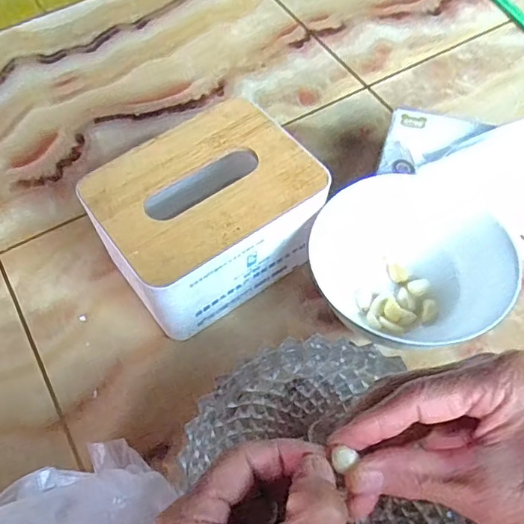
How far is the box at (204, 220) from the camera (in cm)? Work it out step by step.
Edges: (118, 270), (305, 147)
Actual size ≈ 17.7 cm
Size in pixels = √((305 − 118)² + (270 − 147)²) = 224 px
Focal length ≈ 530 px
Distance = focal length × actual size / size in pixels = 530 × 17.7 / 224 = 41.9 cm
